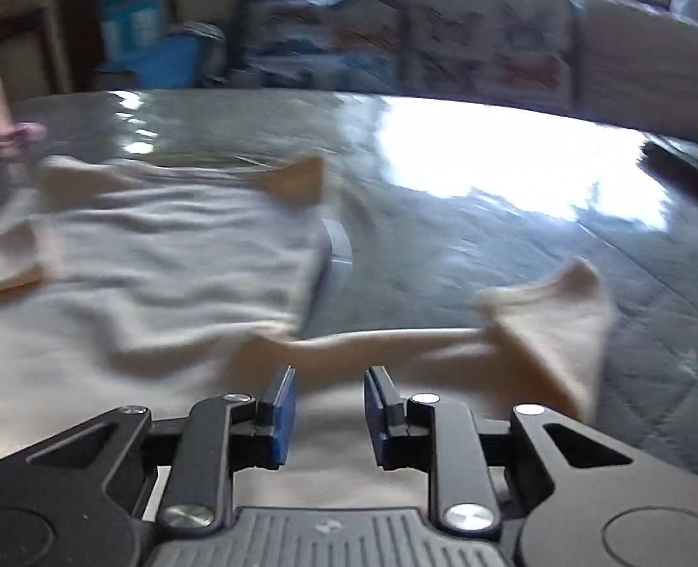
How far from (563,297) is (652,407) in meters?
0.075

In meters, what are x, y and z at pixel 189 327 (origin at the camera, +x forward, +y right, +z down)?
(0.242, -0.083, 0.024)

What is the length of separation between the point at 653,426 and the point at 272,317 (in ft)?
0.653

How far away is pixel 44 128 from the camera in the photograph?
51.1 cm

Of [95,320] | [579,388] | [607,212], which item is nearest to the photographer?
[579,388]

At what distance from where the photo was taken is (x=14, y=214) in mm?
344

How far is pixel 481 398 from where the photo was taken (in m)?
0.198

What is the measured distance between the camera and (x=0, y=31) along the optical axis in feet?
6.227

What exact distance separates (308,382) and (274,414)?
11.8 cm

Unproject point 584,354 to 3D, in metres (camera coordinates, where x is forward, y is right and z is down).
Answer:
(0.199, 0.107, 0.033)

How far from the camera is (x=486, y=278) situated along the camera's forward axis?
0.270m

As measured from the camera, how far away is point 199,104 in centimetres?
52.3

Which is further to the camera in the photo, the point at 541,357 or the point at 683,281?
the point at 683,281

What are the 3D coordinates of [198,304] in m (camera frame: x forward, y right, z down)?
(0.256, -0.083, 0.012)

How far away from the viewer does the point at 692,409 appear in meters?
0.188

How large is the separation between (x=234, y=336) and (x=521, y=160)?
0.291 m

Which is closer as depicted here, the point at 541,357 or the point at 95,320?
the point at 541,357

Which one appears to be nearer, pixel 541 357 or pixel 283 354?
pixel 541 357

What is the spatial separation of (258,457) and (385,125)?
1.343 ft

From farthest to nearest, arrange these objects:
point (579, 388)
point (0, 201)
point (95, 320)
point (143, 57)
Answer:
point (143, 57) → point (0, 201) → point (95, 320) → point (579, 388)

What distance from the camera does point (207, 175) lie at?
372 millimetres

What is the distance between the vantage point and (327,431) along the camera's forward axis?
0.637 ft

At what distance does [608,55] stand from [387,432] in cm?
175.8
